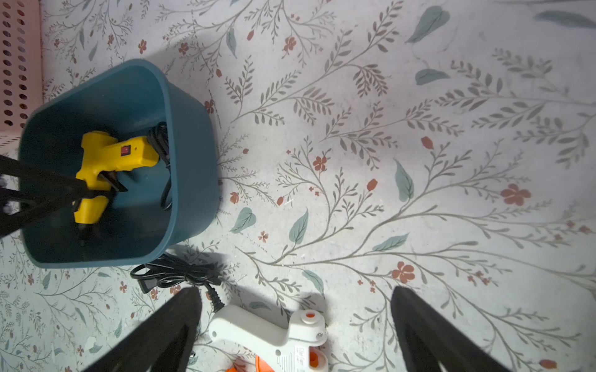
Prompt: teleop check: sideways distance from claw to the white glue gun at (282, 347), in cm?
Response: Left: 1.2 centimetres.

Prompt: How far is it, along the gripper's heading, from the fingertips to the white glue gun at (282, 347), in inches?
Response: 1.4 inches.

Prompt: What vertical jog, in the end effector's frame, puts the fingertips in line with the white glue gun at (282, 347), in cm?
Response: Down: 10.7 centimetres.

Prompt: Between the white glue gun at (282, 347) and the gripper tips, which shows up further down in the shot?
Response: The white glue gun at (282, 347).

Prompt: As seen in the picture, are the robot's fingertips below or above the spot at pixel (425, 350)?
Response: Above.

